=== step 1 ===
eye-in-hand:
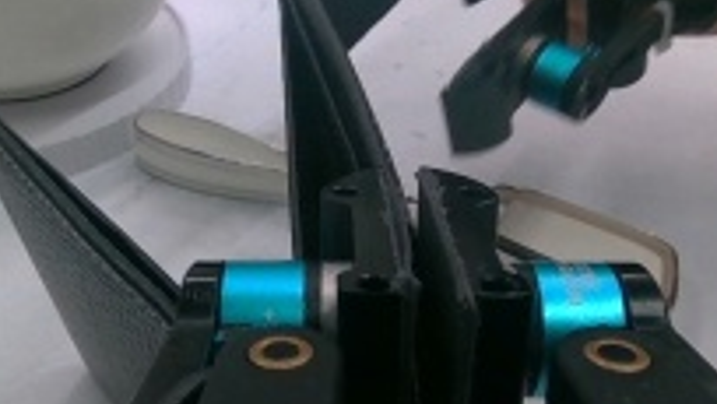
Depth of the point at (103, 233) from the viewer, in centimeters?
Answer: 11.8 centimeters
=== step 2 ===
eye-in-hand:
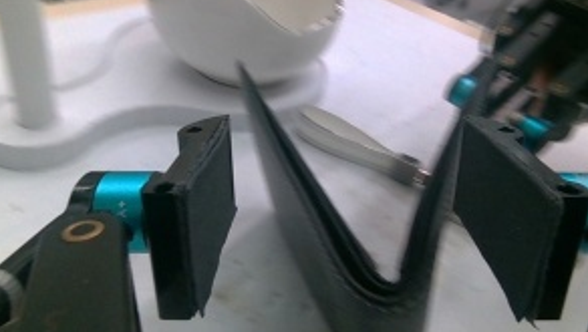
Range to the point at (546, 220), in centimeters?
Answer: 7.2 centimeters
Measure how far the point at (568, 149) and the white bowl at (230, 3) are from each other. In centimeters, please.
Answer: 30.3 centimeters
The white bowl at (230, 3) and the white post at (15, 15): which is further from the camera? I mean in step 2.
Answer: the white bowl
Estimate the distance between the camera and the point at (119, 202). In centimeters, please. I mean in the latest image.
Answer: 8.2 centimeters
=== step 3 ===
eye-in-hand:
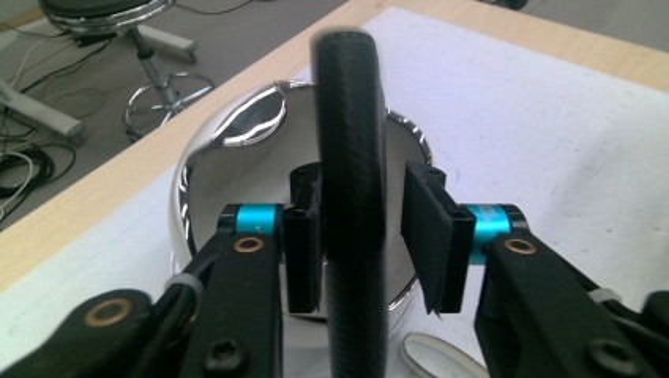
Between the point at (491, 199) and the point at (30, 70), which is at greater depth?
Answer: the point at (30, 70)
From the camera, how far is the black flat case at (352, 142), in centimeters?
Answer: 9.6 centimeters
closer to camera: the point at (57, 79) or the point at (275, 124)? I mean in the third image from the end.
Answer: the point at (57, 79)
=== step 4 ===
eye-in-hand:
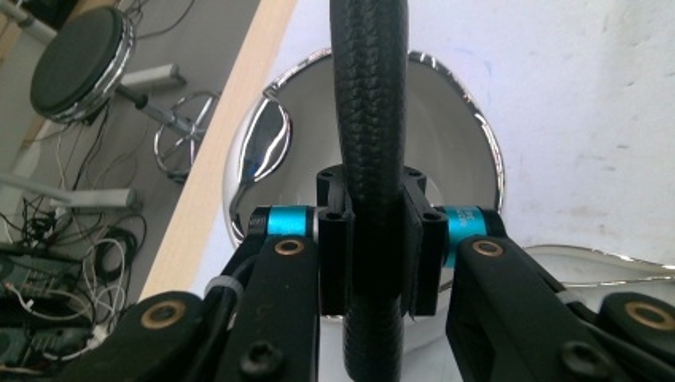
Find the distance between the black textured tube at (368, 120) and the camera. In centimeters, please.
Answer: 9.1 centimeters
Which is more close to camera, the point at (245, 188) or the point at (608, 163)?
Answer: the point at (245, 188)
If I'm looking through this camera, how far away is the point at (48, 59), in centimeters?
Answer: 87.9 centimeters
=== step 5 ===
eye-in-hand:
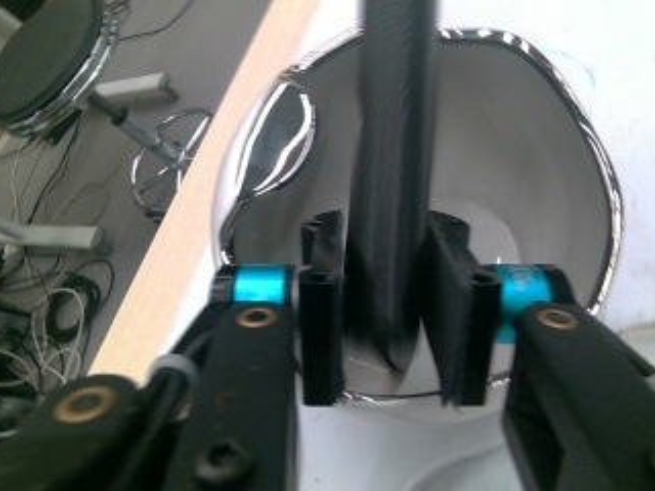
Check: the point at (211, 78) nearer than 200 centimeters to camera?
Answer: yes
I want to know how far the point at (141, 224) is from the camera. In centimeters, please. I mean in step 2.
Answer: 8.1 centimeters
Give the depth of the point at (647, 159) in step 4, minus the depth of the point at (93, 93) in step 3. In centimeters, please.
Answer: -122.3 centimeters
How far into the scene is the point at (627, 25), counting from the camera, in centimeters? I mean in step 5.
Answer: 22.8 centimeters
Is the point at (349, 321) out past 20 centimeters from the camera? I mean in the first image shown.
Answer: no
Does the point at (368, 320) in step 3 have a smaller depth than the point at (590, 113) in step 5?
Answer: yes
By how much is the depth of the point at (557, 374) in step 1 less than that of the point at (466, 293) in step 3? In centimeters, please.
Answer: 14.4 centimeters
